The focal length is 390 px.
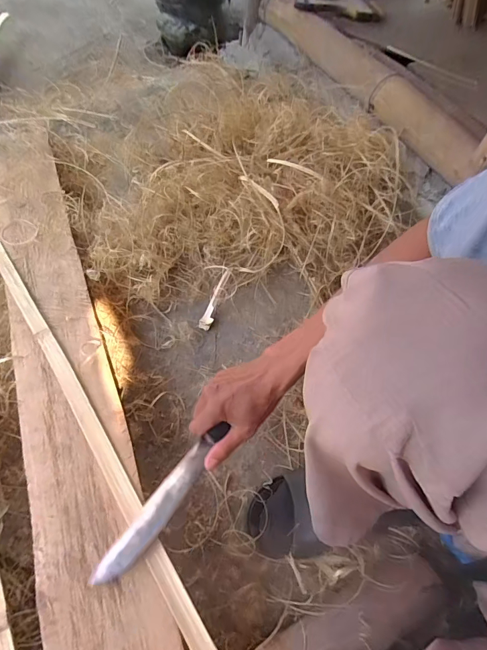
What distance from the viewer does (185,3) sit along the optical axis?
1123mm

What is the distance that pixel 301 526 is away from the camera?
1.653 ft

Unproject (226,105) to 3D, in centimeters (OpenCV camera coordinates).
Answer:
(-4.1, -48.5, 89.3)

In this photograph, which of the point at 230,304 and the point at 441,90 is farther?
the point at 441,90

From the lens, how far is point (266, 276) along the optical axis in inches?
30.61

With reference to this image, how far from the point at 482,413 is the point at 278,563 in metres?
0.46

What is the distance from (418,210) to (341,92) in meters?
0.29

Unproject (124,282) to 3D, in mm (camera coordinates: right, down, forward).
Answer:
(-218, -77, 711)

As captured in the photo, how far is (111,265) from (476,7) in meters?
1.11

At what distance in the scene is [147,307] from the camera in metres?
0.71

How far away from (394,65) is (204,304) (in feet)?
2.15

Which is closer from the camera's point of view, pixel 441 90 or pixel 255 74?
pixel 441 90

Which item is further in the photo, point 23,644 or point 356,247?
point 356,247

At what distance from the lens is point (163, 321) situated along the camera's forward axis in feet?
2.31

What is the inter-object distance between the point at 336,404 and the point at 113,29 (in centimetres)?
161.8

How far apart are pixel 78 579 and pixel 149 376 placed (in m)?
0.30

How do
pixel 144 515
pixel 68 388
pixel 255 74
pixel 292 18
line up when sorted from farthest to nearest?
pixel 255 74 > pixel 292 18 > pixel 68 388 > pixel 144 515

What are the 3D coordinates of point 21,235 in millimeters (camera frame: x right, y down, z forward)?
(-389, -155, 677)

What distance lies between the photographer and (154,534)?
419mm

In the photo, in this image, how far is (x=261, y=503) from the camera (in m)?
0.54

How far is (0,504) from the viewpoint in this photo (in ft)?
1.71

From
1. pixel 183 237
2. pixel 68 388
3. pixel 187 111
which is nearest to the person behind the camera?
pixel 68 388

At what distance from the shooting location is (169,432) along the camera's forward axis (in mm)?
599
